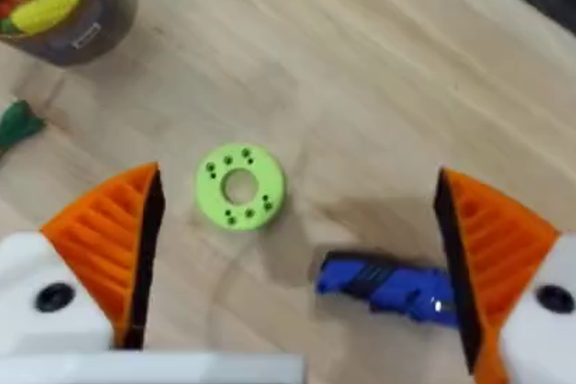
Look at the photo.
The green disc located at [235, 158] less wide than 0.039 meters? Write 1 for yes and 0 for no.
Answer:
0
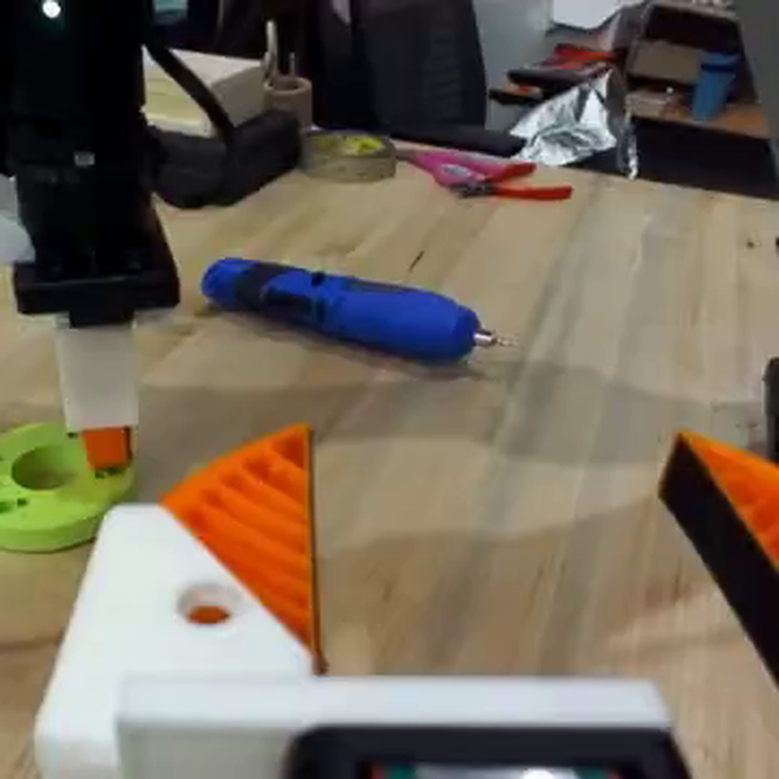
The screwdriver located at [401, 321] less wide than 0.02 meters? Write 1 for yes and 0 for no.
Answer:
0
